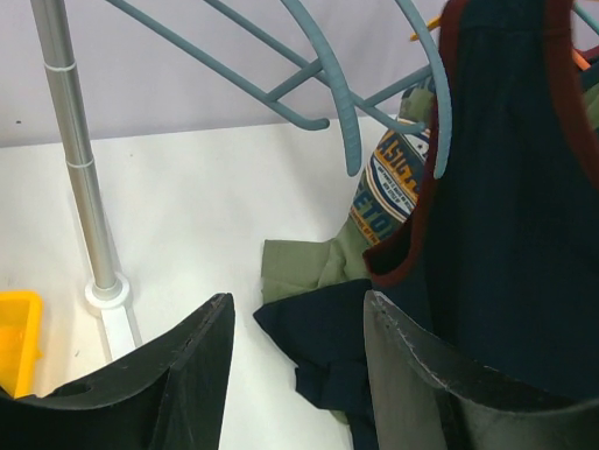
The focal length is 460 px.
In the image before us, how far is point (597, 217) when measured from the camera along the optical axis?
0.302m

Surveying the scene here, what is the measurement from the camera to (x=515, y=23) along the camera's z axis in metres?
0.302

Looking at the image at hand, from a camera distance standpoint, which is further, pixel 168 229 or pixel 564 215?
pixel 168 229

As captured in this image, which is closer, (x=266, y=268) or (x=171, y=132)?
(x=266, y=268)

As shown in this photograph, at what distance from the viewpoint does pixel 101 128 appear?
0.768 meters

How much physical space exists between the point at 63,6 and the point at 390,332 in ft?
1.025

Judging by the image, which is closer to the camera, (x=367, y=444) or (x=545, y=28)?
(x=545, y=28)

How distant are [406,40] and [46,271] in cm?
71.2

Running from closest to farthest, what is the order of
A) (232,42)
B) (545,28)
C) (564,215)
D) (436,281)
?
(545,28) → (564,215) → (436,281) → (232,42)

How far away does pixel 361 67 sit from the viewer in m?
0.862

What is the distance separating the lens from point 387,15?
0.791 m

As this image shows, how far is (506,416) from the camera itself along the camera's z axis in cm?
4.6

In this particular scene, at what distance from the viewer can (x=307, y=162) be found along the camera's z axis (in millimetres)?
834

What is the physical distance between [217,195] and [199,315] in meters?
0.638

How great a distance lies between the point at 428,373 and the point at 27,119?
793 millimetres

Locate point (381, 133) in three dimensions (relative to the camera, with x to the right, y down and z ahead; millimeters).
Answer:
(160, -177, 897)

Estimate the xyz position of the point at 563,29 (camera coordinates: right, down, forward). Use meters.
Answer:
(0.160, -0.118, 0.280)

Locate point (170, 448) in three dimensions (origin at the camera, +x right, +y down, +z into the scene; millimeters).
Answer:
(-23, 39, 78)

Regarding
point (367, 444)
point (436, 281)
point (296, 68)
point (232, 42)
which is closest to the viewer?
point (436, 281)

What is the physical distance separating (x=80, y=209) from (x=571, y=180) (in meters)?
0.421

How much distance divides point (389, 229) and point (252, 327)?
9.46 inches

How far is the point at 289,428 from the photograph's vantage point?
540 mm

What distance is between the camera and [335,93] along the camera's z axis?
0.836ft
